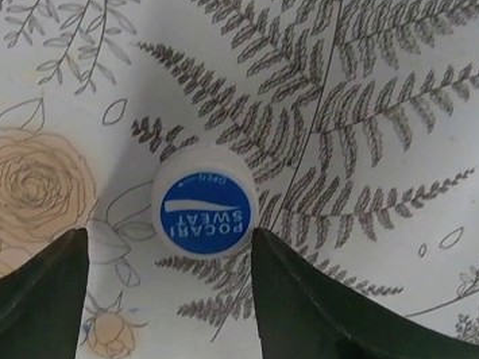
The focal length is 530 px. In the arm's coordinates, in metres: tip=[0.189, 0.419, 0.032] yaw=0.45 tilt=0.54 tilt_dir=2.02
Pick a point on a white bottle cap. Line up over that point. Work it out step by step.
White bottle cap: pixel (204, 190)
Spot straight below the gripper: (168, 241)
Offset right in the image ~ 0.010 m
Offset up in the image ~ 0.016 m
Image right, in the arm's axes = (cos(yaw), sin(yaw)) = (cos(0.45), sin(0.45)) = (0.900, 0.435)
Image up, in the arm's axes = (-sin(yaw), cos(yaw)) = (-0.435, 0.900)
Move = offset right * image right + offset up * image up = 0.010 * (0.900, 0.435) + 0.016 * (-0.435, 0.900) = (0.002, 0.019) m
Target = tip + move = (0.189, 0.419) + (0.002, 0.019) = (0.191, 0.438) m
Distance to move = sqrt(0.002**2 + 0.019**2) = 0.019 m
Lined up before the move (within 0.02 m)? 0.019 < 0.02, so yes
